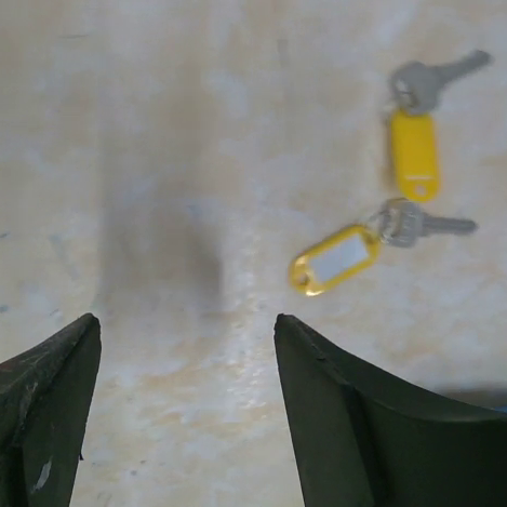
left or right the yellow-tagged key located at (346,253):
right
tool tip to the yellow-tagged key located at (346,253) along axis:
6.2 centimetres
